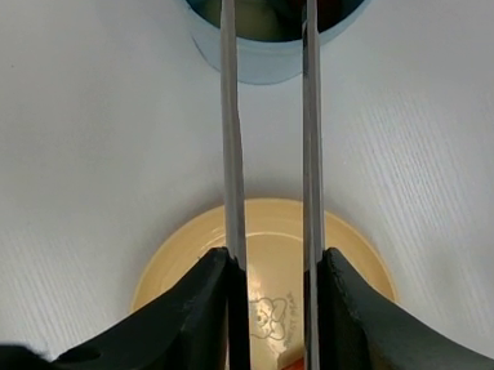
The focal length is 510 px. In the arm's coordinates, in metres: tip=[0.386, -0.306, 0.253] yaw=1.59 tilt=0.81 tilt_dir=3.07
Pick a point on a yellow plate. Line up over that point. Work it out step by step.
Yellow plate: at (274, 219)
Going straight down, the gripper lands at: (251, 204)
Error right in the image ~ 0.017 m
Error up in the image ~ -0.012 m
Image right, in the arm's axes = (cos(yaw), sin(yaw)) = (cos(1.59), sin(1.59)) = (-0.019, 1.000)
Image up, in the arm's axes = (-sin(yaw), cos(yaw)) = (-1.000, -0.019)
Move = error right * image right + error up * image up = 0.017 * (-0.019, 1.000) + (-0.012) * (-1.000, -0.019) = (0.012, 0.017) m
Target = tip + move = (0.386, -0.306) + (0.012, 0.017) = (0.398, -0.289) m
Distance to move = sqrt(0.012**2 + 0.017**2) = 0.021 m
Lined up to begin with (within 0.02 m)? 0.021 >= 0.02, so no
